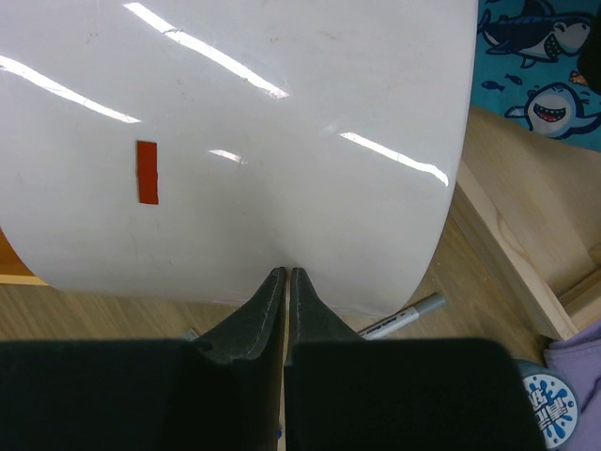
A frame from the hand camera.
Query: how far away is the surface at (320, 151) from the camera in this shot
Result: ~132 mm
Query: In this picture, how far from the camera is the surface at (317, 66)?
Result: ~124 mm
Query: From where the camera sits, does the surface at (274, 185) lie nearer than the surface at (518, 154)? (yes/no)
Result: yes
